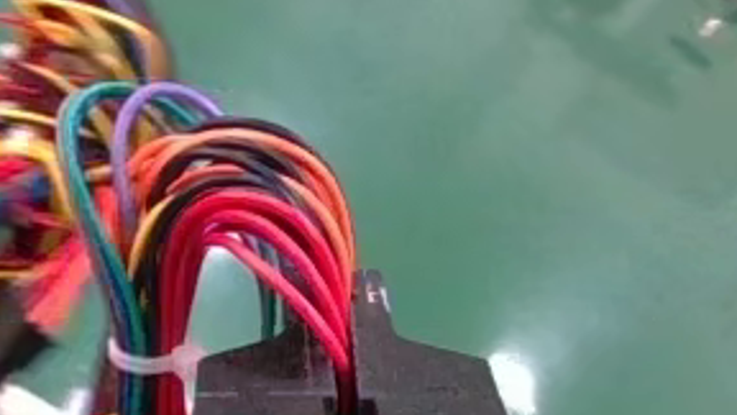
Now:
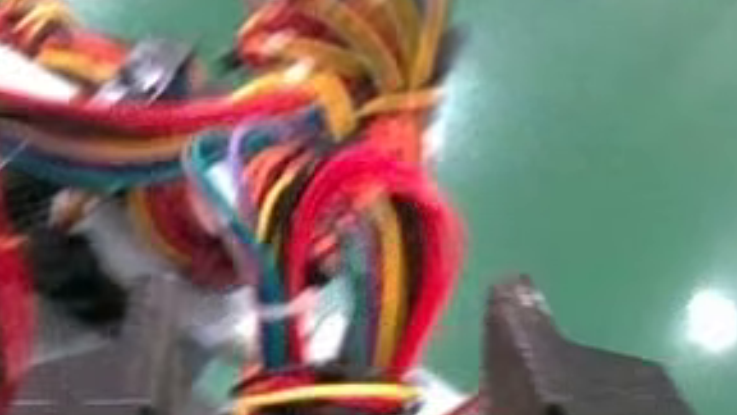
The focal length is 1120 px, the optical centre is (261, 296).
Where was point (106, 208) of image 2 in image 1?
out of view
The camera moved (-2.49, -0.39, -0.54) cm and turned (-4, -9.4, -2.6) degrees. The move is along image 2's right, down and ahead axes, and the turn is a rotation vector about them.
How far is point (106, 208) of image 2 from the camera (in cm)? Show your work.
Match in image 1: out of view, so can't triangulate
Depth ≈ 38.6 cm
